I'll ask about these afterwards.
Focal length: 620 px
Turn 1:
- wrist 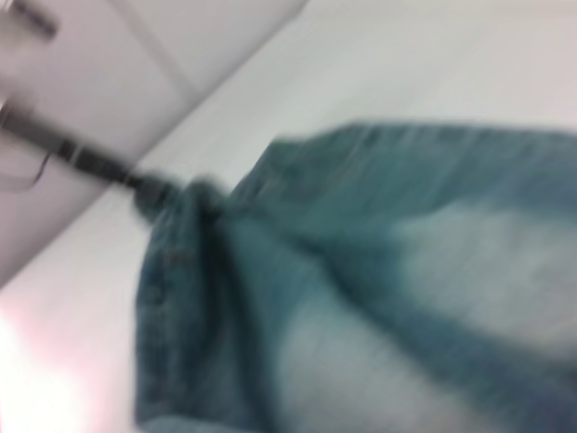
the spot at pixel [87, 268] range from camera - 74.7 cm
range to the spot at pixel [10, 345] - 71.9 cm
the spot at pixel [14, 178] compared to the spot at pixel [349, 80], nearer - the spot at pixel [349, 80]
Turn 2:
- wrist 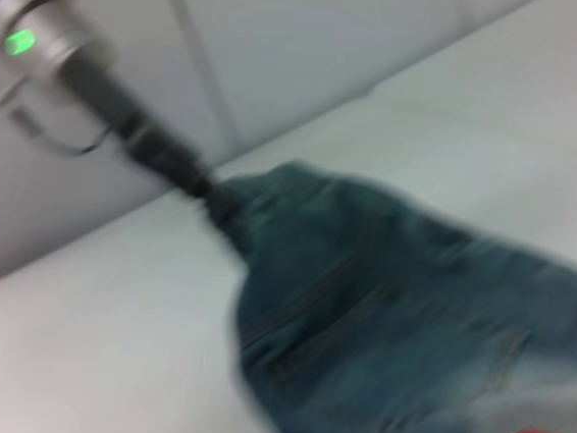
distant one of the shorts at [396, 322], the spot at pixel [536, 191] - the spot at pixel [536, 191]
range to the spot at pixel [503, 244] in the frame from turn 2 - 45.8 cm
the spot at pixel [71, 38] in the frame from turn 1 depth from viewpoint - 78.1 cm
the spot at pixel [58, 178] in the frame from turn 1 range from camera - 84.1 cm
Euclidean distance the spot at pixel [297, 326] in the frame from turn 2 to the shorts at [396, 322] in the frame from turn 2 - 6.9 cm
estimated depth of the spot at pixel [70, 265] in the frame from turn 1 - 78.2 cm
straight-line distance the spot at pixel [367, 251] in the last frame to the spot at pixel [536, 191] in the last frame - 15.2 cm
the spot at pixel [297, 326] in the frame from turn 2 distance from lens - 43.7 cm
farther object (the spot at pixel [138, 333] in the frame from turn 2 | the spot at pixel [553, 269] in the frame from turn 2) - the spot at pixel [138, 333] in the frame from turn 2
